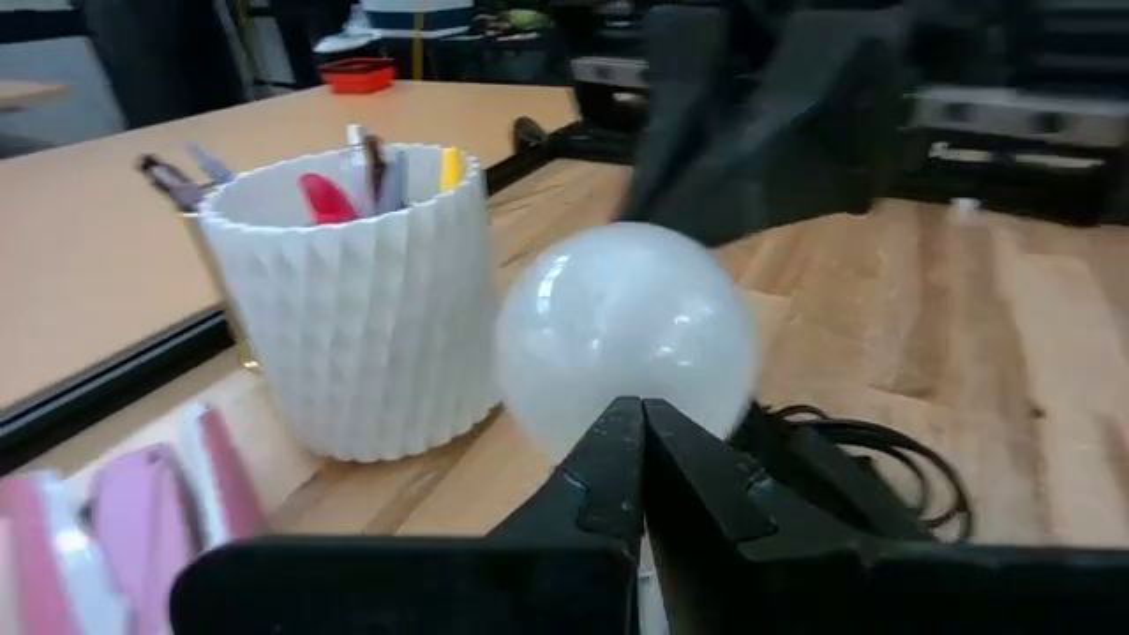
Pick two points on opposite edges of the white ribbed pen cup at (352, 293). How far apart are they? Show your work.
Actual size ~ 15.3 cm
Endpoints: (336, 152), (372, 459)
Apparent size = sqrt((372 - 336)**2 + (459 - 152)**2) = 309 px
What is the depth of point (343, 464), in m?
0.275
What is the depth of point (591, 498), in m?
0.066
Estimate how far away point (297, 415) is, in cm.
25.8
